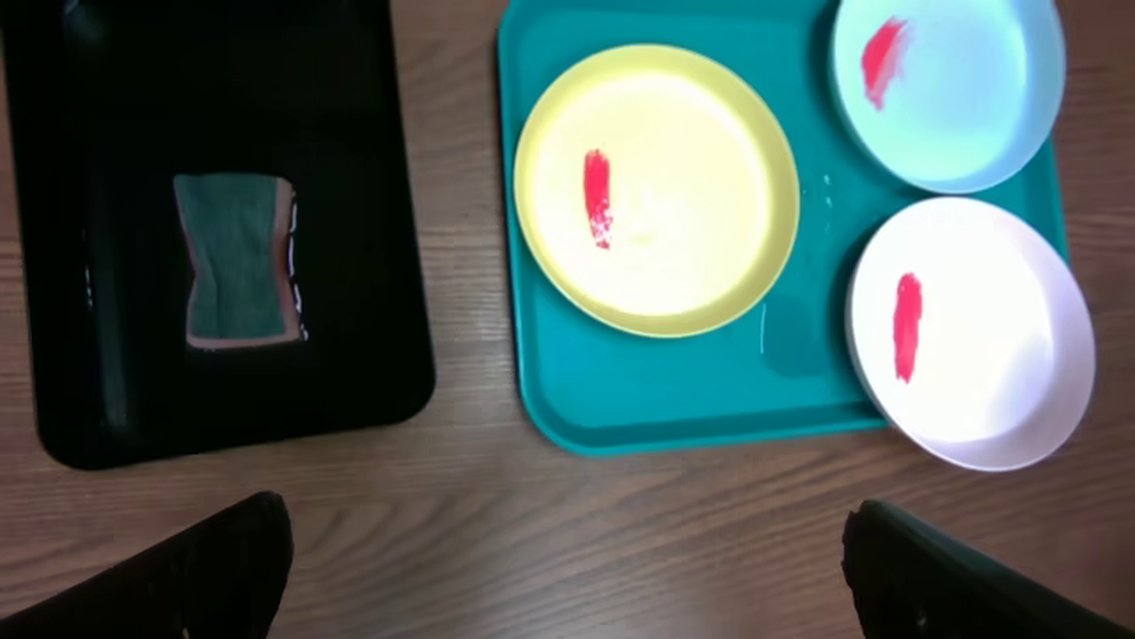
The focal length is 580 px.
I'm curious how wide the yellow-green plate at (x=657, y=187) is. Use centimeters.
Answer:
About 18.7 cm, judging by the image.
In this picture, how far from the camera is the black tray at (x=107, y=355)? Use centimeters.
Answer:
I'd say 31.0 cm.
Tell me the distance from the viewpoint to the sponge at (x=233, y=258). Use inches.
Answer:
Its depth is about 11.9 in.
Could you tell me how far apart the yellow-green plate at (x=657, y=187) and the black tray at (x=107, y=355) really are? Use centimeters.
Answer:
Roughly 33.4 cm.
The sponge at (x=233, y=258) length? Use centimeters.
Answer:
Roughly 9.2 cm at its longest.
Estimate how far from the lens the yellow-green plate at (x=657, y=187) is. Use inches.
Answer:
Around 14.9 in.
